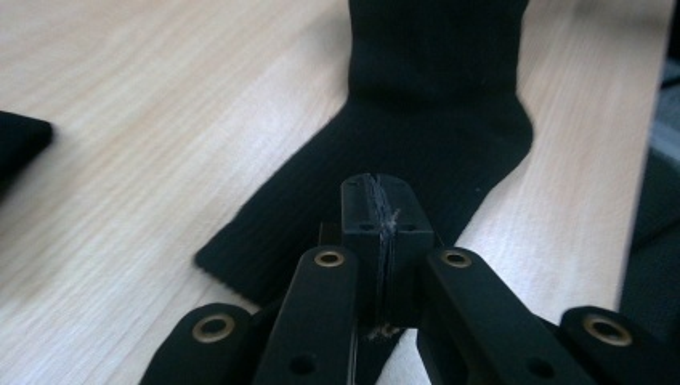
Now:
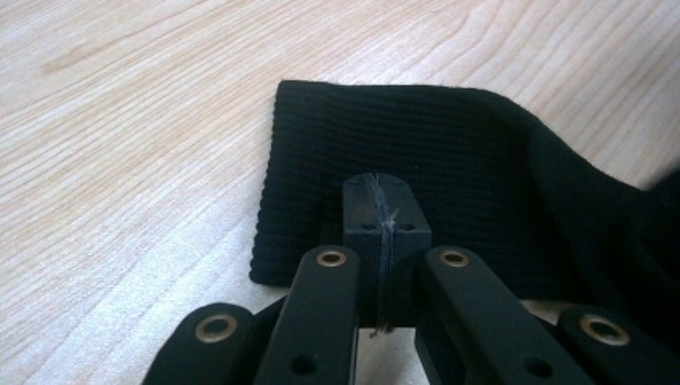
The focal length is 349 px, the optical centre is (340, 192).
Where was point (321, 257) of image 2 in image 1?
on the gripper
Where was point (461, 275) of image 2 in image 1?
on the gripper
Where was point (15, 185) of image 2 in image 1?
out of view
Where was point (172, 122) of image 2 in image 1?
out of view
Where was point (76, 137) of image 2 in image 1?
out of view
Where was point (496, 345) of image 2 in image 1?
on the gripper
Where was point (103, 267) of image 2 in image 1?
out of view
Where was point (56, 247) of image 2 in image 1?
out of view
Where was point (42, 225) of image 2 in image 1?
out of view
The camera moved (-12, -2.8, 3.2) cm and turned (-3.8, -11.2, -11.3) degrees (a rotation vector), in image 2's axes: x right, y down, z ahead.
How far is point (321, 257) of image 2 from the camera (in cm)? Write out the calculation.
In image 1: it moves with the camera, so can't triangulate
Depth by eye ≈ 7.2 cm
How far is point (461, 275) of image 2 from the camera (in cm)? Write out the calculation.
In image 1: it moves with the camera, so can't triangulate
Depth by eye ≈ 6.6 cm
